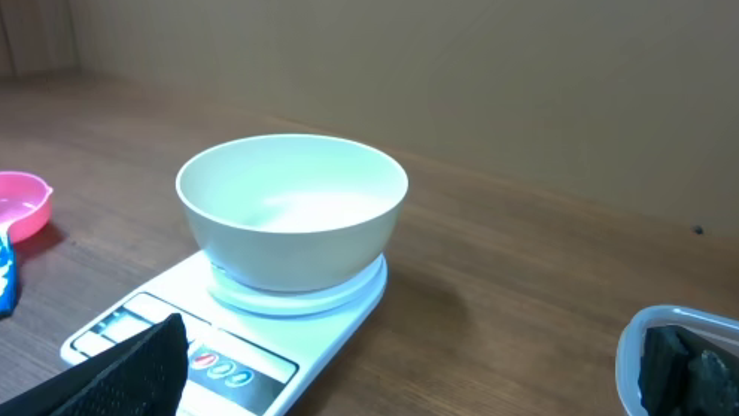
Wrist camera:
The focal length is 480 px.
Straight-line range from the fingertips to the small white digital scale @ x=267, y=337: 257 millimeters.
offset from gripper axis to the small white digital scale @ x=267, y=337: 104 millimeters to the left / 161 millimeters down.
